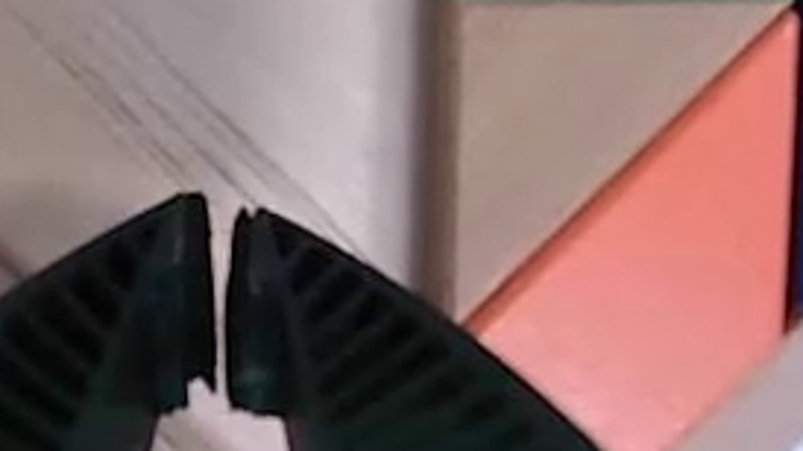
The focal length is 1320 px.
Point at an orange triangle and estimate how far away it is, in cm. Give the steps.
Location: (643, 311)
Edges: (627, 165), (780, 322)
Size in the image = sqrt((780 - 627)**2 + (322 - 165)**2) = 219 px
Actual size ~ 2.3 cm
Distance = focal length * actual size / size in the image = 1320 * 2.3 / 219 = 13.9 cm
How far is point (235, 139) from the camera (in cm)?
13.4
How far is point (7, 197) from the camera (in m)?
0.133
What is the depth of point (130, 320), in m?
0.105
